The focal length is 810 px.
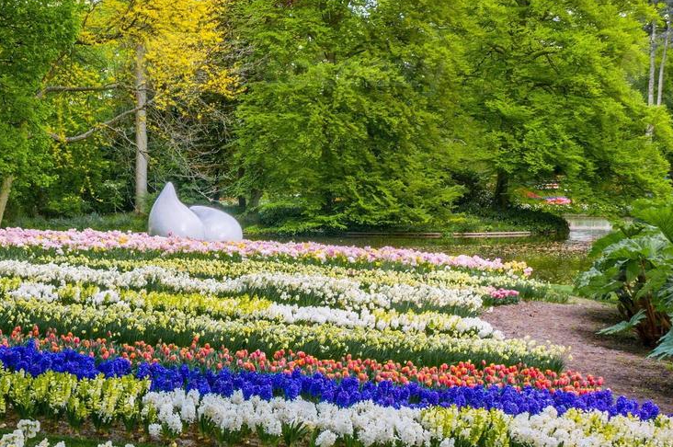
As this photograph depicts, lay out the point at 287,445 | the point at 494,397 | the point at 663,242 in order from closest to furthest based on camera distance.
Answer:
the point at 287,445
the point at 494,397
the point at 663,242

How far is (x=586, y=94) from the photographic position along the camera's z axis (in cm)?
2789

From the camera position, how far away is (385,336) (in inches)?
307

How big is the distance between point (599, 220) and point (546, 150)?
31.7 feet

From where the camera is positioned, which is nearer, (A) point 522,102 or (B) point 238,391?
(B) point 238,391

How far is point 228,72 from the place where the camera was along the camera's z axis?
25.1 m

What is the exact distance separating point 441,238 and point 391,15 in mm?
6926

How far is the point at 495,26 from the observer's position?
2844 cm

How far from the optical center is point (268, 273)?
38.7ft

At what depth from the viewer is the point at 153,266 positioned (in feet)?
38.9

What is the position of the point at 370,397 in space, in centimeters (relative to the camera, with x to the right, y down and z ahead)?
(23, 123, 567)

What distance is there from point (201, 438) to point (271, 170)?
20.3 metres

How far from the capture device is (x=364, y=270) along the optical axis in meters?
13.6

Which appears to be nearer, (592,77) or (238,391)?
(238,391)

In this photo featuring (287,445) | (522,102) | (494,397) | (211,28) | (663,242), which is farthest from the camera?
(522,102)

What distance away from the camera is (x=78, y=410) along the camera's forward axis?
15.7 ft

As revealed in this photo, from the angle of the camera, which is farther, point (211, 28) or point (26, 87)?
point (211, 28)

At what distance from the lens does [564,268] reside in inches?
747

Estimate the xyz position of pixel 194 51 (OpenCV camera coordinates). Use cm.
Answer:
(-412, -489, 2358)

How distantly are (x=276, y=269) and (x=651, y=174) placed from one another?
18.8m

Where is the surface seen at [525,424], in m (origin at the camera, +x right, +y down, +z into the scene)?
(1.18, 1.28, 5.20)

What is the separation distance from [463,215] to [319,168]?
541 centimetres

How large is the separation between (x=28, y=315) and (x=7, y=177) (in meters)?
14.0
